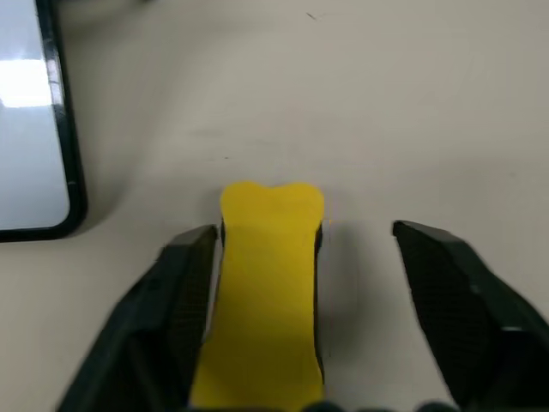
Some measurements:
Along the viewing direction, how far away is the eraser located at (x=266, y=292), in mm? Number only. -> 98
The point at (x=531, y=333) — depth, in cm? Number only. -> 6.0
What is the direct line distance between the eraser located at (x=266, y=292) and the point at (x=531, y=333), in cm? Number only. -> 6.1
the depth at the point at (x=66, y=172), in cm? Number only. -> 10.3
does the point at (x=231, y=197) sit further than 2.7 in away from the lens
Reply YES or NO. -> YES
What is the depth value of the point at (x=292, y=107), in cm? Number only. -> 13.1
